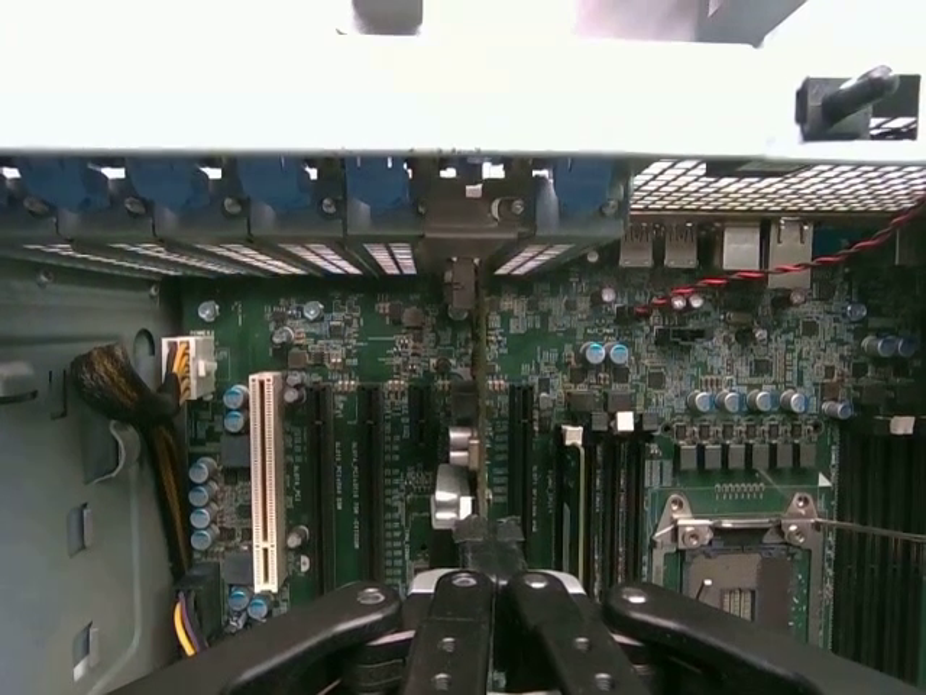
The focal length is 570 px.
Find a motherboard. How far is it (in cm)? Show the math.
Pixel: (660, 442)
Endpoints: (188, 430), (843, 446)
Apparent size = √((843 - 188)² + (446 - 430)²) = 655 px
Physical size ≈ 27.7 cm
Depth = focal length · physical size / apparent size = 570 · 27.7 / 655 = 24.1 cm
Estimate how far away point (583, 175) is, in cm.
11.1
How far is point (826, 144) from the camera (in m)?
0.09
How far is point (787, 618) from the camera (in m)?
0.25
